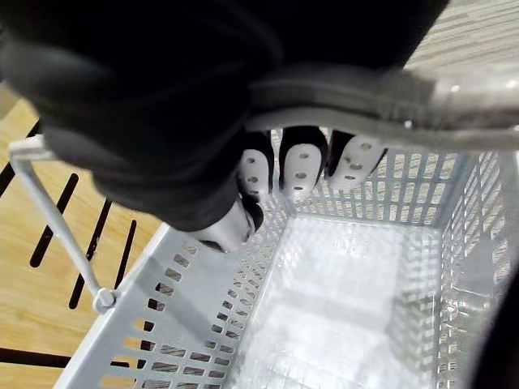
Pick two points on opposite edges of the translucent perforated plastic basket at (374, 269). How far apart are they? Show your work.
Actual size ≈ 23.8 cm
Edge pixels: (132, 269), (511, 269)
Size in the image = 511 - 132 = 379 px
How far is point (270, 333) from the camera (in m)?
0.312
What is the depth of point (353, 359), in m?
0.267
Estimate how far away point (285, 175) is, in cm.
10.1
